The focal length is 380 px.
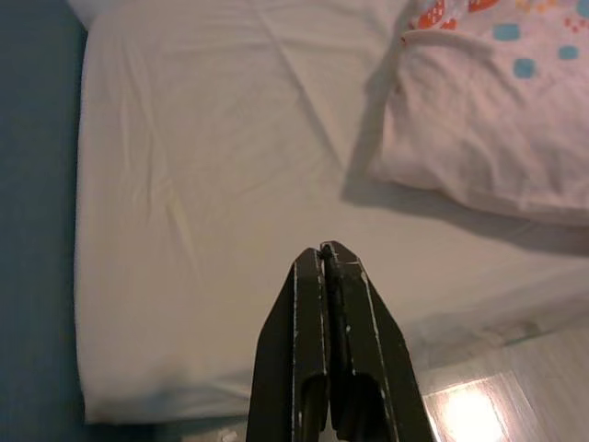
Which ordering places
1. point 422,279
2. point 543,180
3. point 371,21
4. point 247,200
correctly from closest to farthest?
point 543,180 < point 422,279 < point 247,200 < point 371,21

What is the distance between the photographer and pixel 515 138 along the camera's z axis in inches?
13.57

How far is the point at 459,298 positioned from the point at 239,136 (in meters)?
0.371

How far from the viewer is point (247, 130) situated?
1.854ft

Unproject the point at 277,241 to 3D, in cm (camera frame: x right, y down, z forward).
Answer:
(-2.5, 2.7, 47.0)

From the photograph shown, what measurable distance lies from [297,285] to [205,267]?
0.411m

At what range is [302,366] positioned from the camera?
6.6 cm

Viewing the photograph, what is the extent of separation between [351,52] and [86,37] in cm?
61.1

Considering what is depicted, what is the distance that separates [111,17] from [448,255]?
0.845 metres

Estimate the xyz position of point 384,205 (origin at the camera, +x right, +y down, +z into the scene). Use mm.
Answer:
(106, -17, 459)

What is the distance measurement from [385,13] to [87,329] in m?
0.641

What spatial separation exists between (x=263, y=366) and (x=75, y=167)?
648 mm

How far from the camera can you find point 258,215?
49.4 centimetres

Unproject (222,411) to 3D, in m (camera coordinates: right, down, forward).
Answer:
(-0.092, 0.232, 0.454)

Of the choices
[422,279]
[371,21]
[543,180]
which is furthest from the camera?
[371,21]

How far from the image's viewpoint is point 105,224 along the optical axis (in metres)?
0.532

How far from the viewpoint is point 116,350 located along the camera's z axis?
17.49 inches

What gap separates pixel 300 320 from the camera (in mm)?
74

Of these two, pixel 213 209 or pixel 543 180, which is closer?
pixel 543 180

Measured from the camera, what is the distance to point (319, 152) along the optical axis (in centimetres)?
51.8

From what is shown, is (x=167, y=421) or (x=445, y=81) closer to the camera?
(x=445, y=81)

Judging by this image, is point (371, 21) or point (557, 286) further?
point (371, 21)

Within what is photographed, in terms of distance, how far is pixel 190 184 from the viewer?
21.22 inches
